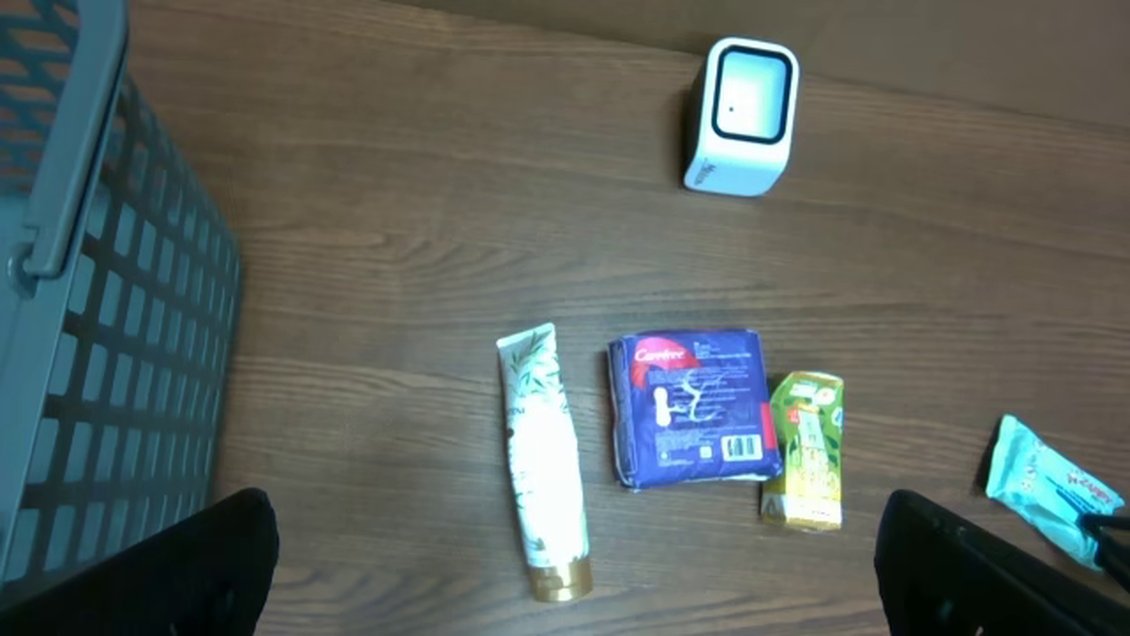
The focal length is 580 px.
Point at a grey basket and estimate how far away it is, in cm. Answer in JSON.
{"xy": [119, 285], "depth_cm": 27.4}
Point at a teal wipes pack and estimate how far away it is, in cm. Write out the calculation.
Location: (1049, 492)
Edges: (1030, 521), (1073, 463)
Apparent size = √((1073 − 1030)² + (521 − 463)²) = 72 px
True size ≈ 6.9 cm
Depth = focal length × true size / apparent size = 580 × 6.9 / 72 = 55.6 cm
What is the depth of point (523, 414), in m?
0.450
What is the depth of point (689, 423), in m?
0.459
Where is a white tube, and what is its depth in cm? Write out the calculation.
Location: (539, 421)
Edges: (528, 331), (560, 600)
Apparent size = √((560 − 528)² + (600 − 331)²) = 271 px
True size ≈ 20.8 cm
Depth = focal length × true size / apparent size = 580 × 20.8 / 271 = 44.5 cm
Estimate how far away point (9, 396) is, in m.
0.200
